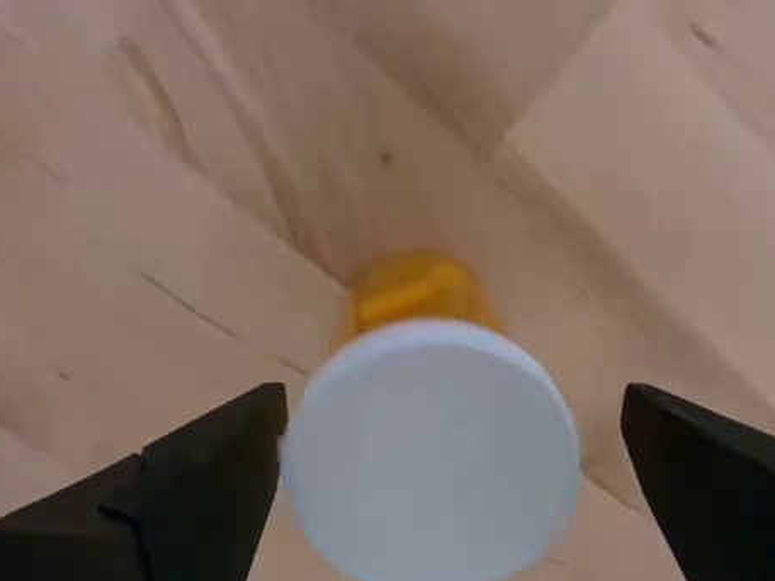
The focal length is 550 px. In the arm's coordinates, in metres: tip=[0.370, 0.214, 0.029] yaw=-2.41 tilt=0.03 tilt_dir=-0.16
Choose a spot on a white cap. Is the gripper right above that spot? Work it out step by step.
White cap: pixel (430, 456)
Going straight down, the gripper lands at: (462, 403)
Error right in the picture ≈ -0.007 m
Error up in the picture ≈ 0.009 m (measured parallel to the ground, though from here the point appears below the landing spot)
Picture right, in the arm's axes = (cos(yaw), sin(yaw)) = (cos(-2.41), sin(-2.41)) = (-0.744, -0.668)
Picture up, in the arm's axes = (-sin(yaw), cos(yaw)) = (0.668, -0.744)
Move = error right * picture right + error up * picture up = -0.007 * (-0.744, -0.668) + 0.009 * (0.668, -0.744) = (0.011, -0.002) m
New position = tip + move = (0.370, 0.214) + (0.011, -0.002) = (0.381, 0.212) m
Distance to move = sqrt(0.011^2 + (-0.002)^2) = 0.011 m
Lined up (within 0.02 m)? 0.011 < 0.02, so yes
